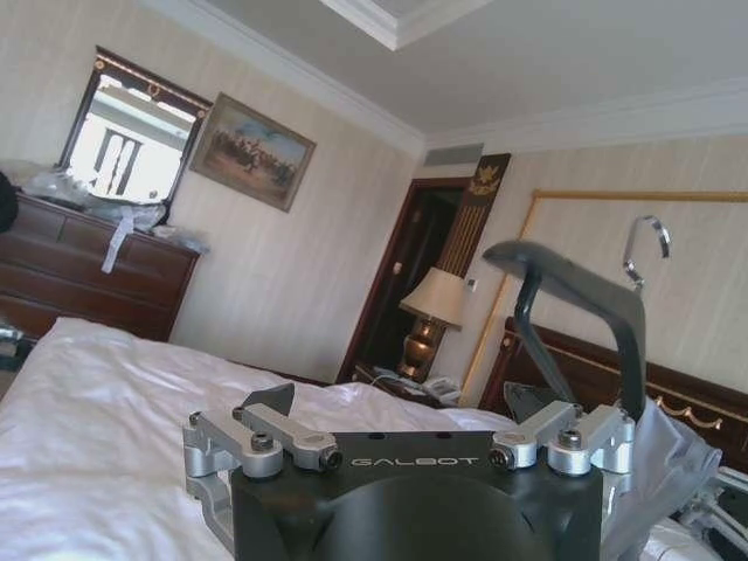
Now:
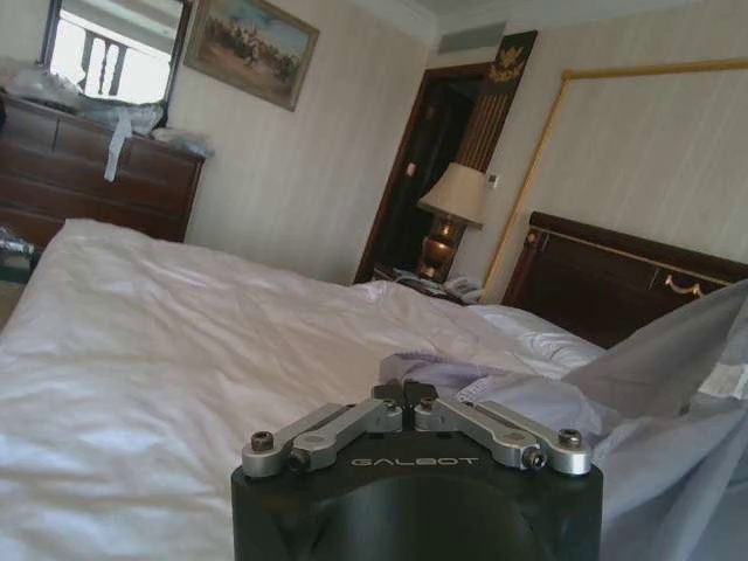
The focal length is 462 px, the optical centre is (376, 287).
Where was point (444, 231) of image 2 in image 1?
[425, 332]
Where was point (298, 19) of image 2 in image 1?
[297, 133]
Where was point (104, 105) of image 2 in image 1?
[111, 204]
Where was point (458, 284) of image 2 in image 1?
[437, 385]
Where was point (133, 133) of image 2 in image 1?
[135, 230]
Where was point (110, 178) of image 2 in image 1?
[107, 270]
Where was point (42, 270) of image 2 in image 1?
[25, 374]
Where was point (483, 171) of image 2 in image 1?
[462, 276]
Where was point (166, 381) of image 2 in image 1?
[126, 498]
